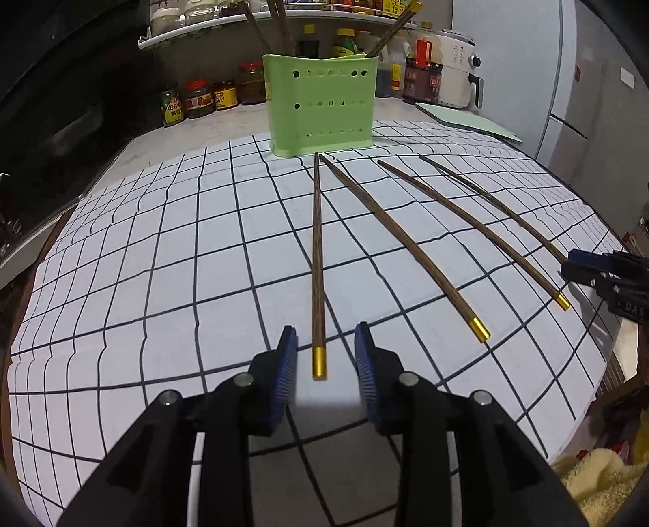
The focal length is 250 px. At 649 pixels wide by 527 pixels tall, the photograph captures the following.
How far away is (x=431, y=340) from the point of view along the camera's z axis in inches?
5.01

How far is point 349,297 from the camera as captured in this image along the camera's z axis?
0.15 m

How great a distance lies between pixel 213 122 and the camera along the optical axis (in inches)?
18.52

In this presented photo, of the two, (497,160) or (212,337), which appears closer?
(212,337)

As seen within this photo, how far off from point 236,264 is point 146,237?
0.11m

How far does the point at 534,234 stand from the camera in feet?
0.63

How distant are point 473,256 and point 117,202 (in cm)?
40.8

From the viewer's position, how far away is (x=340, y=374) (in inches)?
4.59

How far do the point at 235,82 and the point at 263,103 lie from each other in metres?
0.13

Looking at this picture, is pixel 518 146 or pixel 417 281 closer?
pixel 417 281

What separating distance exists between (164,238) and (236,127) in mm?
341

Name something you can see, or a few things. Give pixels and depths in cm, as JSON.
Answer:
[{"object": "green holder", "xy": [321, 106], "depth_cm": 24.8}]

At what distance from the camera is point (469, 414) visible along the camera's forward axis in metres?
0.06

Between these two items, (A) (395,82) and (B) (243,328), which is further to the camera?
(A) (395,82)

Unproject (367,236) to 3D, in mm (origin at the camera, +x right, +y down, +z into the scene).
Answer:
(32, -27, 182)

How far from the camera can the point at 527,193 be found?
250 millimetres

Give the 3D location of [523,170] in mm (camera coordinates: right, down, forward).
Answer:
(364, -188, 317)

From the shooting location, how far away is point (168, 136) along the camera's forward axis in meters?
0.46
